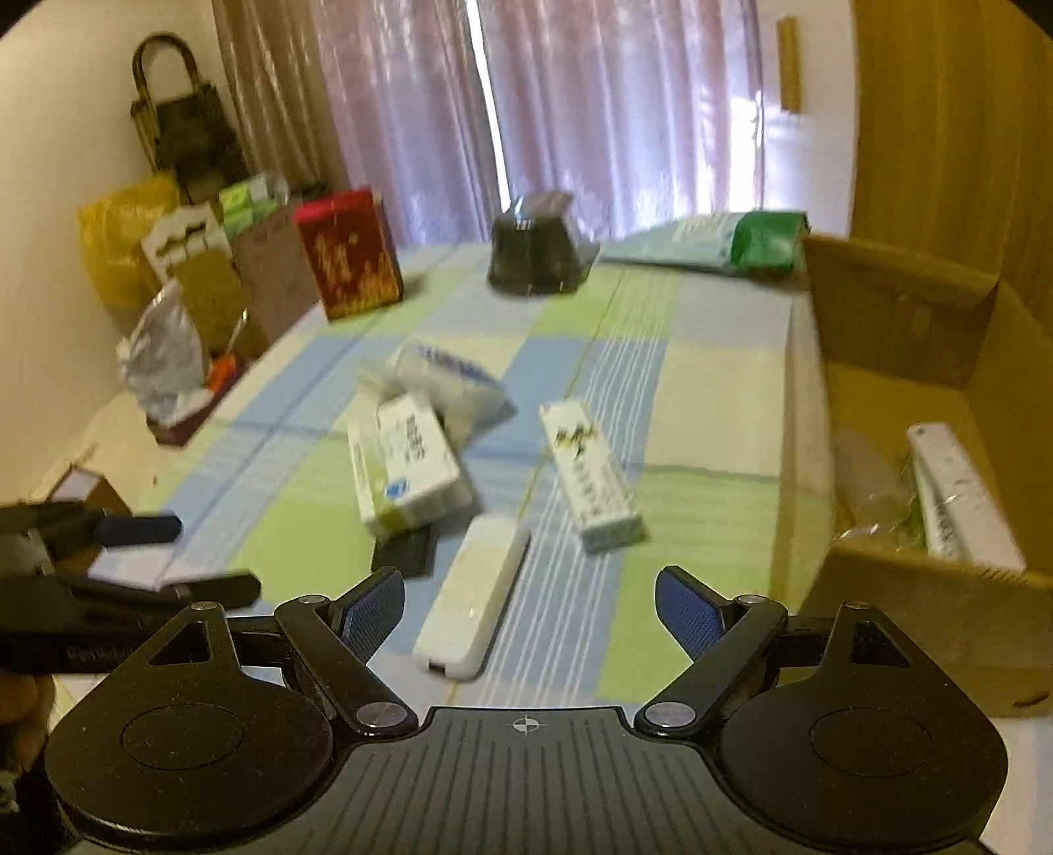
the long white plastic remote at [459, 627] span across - 3.8 centimetres
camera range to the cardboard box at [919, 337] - 33.5 centimetres
